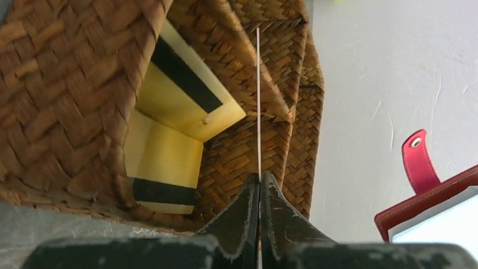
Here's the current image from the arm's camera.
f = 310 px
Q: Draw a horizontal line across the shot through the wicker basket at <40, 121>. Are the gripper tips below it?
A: yes
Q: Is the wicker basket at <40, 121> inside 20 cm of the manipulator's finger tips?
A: yes
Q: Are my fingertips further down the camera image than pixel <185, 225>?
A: no
